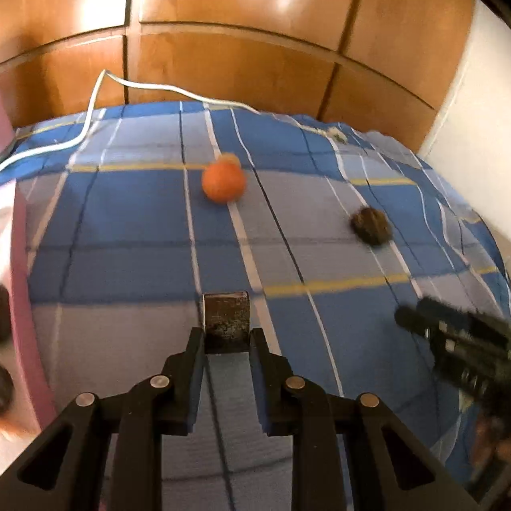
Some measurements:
Input: Sorting the image centre and the pink tray seen at (18, 247) by x descending, which comes first, the object or the centre?
Output: The centre
Input: When the dark brown wrinkled fruit seen at (370, 225) is dragged toward the photo's centre, which side of it trails, right or left?
Output: Right
